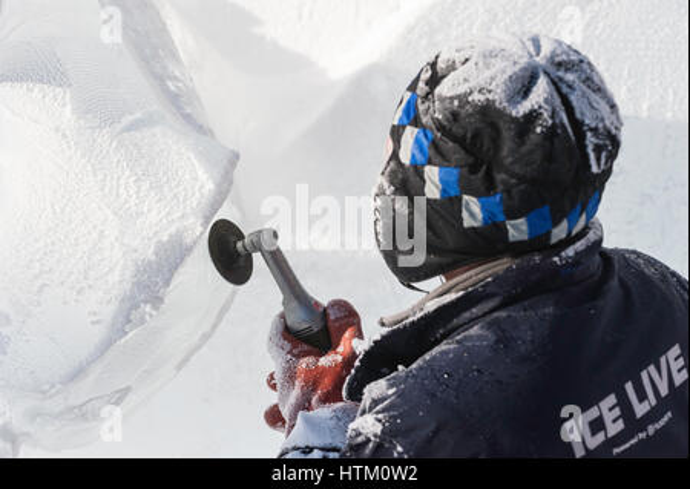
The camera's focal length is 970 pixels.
Query: How far are the person wearing knit hat located at <502, 284> and the blue white and black patterned hat located at <502, 152> from each other in cm? Leave out the unit.
Result: 15.6
Query: Guess how far the blue white and black patterned hat located at <502, 152> is from the lens. [cm] Leave out the unit.
Result: 113.1
Query: How far are the surface at <535, 281> and the surface at <486, 192> from each other in cm? Leave out the unit.
Result: 12.1
Query: What's the range from the camera to the person wearing knit hat located at <502, 284> in cm? Leave out the unit.
Result: 115.0
Query: What distance separates the surface at <545, 131> from the camera in cm? Leave out the unit.
Result: 110.7
